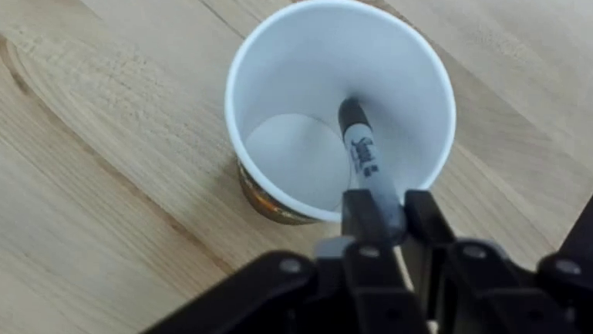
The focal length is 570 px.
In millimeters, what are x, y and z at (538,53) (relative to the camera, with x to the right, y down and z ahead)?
(156, -73, 369)

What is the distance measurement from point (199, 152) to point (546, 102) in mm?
220

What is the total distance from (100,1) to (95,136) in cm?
8.0

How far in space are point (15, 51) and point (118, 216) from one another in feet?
0.35

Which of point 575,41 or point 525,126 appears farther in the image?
point 575,41

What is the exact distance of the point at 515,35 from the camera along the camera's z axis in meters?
0.37

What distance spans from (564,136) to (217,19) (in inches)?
8.90

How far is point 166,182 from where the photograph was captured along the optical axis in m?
0.30

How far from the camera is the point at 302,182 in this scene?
290 millimetres

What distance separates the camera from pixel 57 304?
277mm

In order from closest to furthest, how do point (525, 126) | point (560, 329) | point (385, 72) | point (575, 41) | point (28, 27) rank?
point (560, 329) < point (385, 72) < point (28, 27) < point (525, 126) < point (575, 41)

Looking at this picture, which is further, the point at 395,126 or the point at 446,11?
the point at 446,11

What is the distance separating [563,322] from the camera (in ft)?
0.32

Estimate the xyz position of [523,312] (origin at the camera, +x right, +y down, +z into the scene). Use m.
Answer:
(0.040, 0.025, 0.099)

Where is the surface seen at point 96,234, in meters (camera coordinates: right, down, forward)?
(-0.103, 0.035, 0.289)

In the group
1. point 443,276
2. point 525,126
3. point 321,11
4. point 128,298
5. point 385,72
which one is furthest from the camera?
point 525,126

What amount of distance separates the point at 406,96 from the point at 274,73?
0.184 feet

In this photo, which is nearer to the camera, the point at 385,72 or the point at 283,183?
the point at 385,72

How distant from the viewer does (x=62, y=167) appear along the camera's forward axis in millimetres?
294

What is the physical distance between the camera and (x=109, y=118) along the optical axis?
30.4cm

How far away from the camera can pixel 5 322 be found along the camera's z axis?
271 millimetres

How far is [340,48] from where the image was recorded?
0.23 metres
